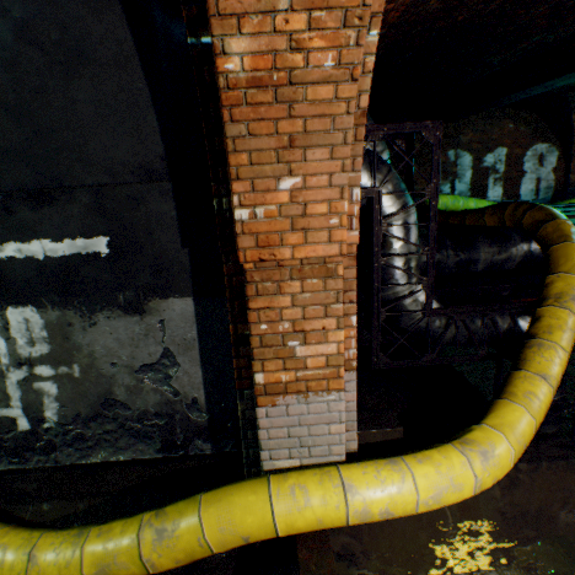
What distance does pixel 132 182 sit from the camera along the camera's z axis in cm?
294

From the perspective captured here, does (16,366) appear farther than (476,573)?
Yes

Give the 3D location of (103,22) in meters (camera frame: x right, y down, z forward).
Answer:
(-1.07, -1.53, 2.29)

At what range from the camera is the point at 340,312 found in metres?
2.71

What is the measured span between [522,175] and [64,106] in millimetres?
14171

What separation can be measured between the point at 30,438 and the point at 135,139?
289 cm

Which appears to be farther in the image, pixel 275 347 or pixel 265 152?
pixel 275 347

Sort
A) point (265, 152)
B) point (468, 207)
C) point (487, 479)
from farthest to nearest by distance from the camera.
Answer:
point (468, 207)
point (487, 479)
point (265, 152)

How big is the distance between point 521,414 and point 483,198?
37.8 ft

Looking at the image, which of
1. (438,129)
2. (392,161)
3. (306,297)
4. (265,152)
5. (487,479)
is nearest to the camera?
(265,152)

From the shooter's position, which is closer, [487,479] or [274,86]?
[274,86]

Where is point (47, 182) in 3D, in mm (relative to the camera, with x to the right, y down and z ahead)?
(-1790, -778, 2883)

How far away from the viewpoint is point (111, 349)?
3.37 meters

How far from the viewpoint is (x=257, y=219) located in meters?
2.46

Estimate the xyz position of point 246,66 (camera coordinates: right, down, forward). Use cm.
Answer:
(-20, -105, 192)

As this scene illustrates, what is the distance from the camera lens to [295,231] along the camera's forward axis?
2.51 m

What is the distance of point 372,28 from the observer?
6.95ft

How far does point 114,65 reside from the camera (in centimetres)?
247

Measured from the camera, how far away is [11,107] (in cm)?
257

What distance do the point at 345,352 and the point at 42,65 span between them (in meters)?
2.81

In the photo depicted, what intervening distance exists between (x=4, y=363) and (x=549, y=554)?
481 centimetres

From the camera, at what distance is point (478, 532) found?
10.8 feet

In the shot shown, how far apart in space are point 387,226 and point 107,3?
310 centimetres
